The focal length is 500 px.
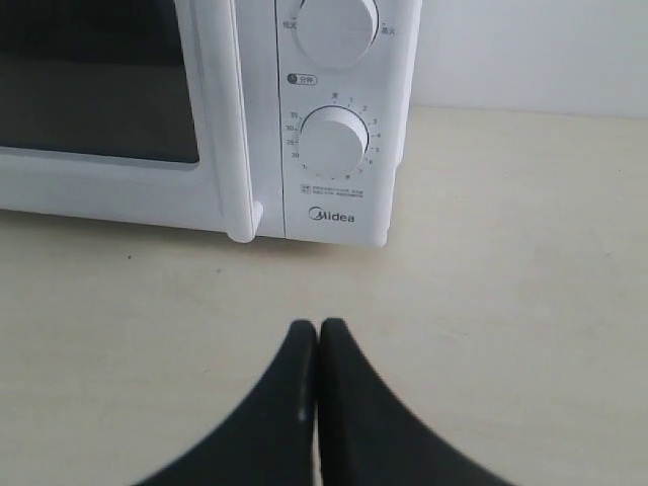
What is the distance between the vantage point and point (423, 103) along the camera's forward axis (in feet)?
2.187

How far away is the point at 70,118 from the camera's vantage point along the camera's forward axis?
35.6 cm

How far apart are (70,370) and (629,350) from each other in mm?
367

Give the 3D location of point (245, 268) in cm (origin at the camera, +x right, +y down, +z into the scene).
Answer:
(-6.1, 3.8, 39.9)

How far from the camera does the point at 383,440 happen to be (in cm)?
6.9

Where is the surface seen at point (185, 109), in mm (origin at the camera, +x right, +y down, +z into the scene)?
(-92, -75, 337)

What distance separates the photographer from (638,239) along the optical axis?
439 mm

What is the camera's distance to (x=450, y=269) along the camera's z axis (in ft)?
1.322

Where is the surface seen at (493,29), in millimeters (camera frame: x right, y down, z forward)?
(204, -228, 598)

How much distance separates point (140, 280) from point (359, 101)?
8.52 inches

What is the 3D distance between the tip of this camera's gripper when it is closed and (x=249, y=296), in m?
0.262

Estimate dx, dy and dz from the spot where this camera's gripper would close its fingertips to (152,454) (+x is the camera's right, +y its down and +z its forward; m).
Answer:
(-0.093, 0.096, 0.157)

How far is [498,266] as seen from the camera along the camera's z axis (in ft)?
1.332

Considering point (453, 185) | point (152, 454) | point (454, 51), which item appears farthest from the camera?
point (454, 51)

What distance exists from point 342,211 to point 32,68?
231 millimetres

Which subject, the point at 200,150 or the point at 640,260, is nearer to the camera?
the point at 200,150

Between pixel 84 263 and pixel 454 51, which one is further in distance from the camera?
pixel 454 51

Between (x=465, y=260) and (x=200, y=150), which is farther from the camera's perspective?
(x=465, y=260)

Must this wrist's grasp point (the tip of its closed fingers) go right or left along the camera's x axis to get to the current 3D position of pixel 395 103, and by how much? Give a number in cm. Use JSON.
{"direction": "right", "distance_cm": 4.7}

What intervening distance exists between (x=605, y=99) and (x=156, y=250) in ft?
1.862

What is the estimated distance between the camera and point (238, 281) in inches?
15.26

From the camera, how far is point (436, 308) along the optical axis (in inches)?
14.47

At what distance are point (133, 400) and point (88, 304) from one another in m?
0.097

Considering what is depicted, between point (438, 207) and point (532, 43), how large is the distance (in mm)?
274

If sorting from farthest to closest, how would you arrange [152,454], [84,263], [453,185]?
[453,185]
[84,263]
[152,454]

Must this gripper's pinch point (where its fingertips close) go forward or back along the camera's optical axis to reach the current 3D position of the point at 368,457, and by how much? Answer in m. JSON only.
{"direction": "back", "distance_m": 0.056}

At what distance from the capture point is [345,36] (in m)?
0.279
